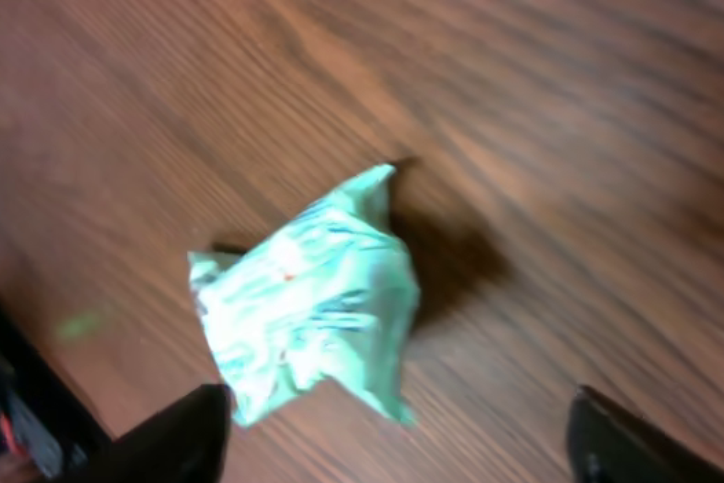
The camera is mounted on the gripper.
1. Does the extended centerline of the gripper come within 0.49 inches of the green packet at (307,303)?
No
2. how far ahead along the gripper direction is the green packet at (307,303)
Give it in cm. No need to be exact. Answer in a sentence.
The forward distance from the fingertips along the tool axis to the green packet at (307,303) is 5 centimeters.
